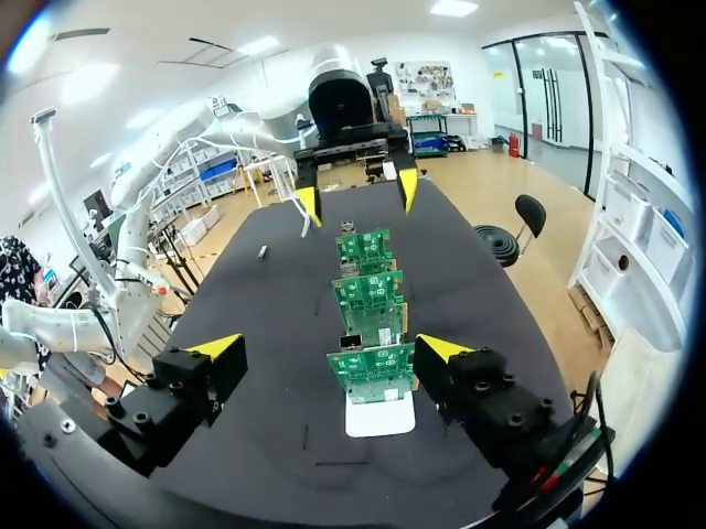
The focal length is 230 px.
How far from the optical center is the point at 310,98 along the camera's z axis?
0.670 ft

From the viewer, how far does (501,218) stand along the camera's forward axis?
67.67 inches

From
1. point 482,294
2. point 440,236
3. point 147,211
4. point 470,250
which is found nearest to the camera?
point 482,294

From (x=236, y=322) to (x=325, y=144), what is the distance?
34.3 cm

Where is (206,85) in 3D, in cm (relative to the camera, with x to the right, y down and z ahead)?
(-256.7, -335.1, 304.6)

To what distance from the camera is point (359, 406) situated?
232 mm

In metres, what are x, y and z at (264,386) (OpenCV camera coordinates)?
(-0.105, 0.182, 0.281)

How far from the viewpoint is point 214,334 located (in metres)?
0.381

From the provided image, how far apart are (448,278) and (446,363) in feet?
1.106

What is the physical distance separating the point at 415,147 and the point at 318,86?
12.650 feet

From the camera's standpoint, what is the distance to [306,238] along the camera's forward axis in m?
0.594

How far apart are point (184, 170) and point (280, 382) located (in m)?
5.369

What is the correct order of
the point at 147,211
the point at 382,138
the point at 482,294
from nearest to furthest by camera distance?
1. the point at 382,138
2. the point at 482,294
3. the point at 147,211

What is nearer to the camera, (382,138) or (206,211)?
(382,138)

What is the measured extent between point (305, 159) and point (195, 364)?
0.803ft

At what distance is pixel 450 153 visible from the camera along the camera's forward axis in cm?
350.6

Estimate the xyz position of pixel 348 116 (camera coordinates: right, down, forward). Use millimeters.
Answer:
(10, -158, 227)

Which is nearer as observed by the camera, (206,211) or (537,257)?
(537,257)

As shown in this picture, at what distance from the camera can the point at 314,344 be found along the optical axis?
1.078ft

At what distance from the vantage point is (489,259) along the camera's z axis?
1.235 feet

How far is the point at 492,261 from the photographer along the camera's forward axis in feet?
1.210

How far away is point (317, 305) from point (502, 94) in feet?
16.563
